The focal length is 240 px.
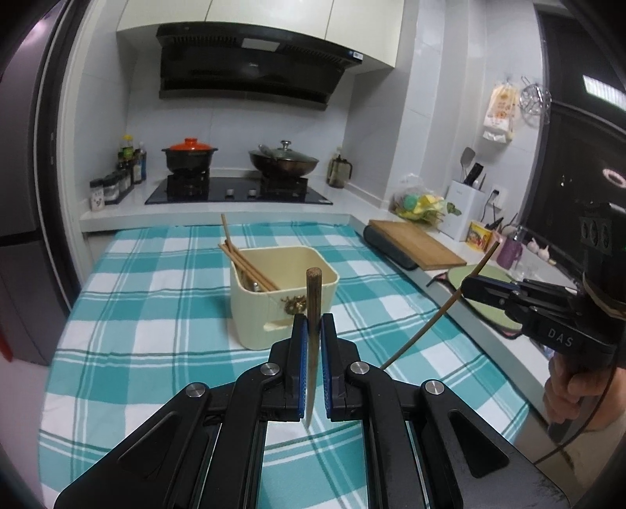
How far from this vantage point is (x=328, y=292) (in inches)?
14.72

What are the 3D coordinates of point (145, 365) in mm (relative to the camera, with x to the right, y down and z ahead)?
(-259, 167, 286)

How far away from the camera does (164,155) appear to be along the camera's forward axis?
3.323 feet

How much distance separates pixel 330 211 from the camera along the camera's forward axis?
91.7 centimetres

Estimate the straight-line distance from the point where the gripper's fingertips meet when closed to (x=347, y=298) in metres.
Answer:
0.422

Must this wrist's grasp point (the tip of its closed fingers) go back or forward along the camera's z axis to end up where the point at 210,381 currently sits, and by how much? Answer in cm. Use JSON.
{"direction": "forward", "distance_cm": 17.3}

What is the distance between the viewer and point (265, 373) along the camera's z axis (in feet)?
0.244

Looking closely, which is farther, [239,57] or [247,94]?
[247,94]

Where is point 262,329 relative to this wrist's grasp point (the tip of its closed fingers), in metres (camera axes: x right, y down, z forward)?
(-0.073, 0.072, 0.223)

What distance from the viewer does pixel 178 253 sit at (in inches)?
22.76

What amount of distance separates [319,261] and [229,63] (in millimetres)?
1006

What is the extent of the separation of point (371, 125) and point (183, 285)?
3.713 feet

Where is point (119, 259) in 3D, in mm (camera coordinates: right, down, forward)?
(-509, -1, 497)

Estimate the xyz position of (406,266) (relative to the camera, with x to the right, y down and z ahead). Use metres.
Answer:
(0.273, 0.019, 0.651)

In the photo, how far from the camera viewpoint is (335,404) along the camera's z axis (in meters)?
0.067

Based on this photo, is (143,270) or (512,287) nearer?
(512,287)

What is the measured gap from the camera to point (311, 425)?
27.4 centimetres

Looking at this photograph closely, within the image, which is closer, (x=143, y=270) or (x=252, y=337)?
(x=252, y=337)

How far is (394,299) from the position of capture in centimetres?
56.6

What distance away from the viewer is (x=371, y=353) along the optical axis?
407 millimetres

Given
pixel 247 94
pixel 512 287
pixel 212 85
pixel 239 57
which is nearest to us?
pixel 512 287

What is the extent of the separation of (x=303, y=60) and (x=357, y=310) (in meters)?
1.093

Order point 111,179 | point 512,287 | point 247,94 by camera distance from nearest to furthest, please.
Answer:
point 512,287, point 111,179, point 247,94

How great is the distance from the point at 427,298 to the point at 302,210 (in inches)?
20.49

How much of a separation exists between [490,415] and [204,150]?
117.5cm

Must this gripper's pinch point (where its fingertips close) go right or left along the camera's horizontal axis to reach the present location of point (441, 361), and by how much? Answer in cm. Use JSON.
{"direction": "right", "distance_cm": 25.9}

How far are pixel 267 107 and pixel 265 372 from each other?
1346mm
